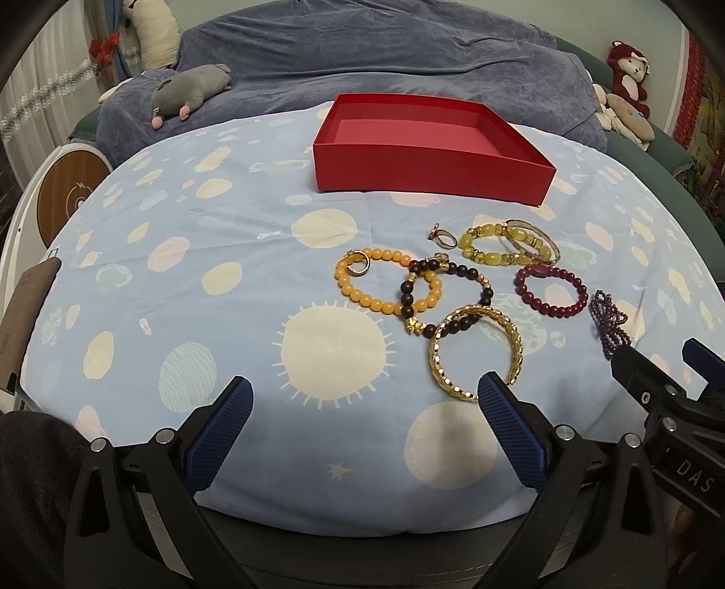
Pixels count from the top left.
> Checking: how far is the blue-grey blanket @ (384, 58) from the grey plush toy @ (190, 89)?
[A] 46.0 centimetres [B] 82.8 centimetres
B
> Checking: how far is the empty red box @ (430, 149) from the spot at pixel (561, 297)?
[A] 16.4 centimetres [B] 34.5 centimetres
A
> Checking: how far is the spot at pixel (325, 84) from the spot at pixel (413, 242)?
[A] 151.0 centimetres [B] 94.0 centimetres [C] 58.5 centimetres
B
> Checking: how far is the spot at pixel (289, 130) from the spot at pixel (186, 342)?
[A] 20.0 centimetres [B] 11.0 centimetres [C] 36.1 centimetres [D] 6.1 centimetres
C
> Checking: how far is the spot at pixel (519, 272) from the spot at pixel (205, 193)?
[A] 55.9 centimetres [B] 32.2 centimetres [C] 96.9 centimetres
B
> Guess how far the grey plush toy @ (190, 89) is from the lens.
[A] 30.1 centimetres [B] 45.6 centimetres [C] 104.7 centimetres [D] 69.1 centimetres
D
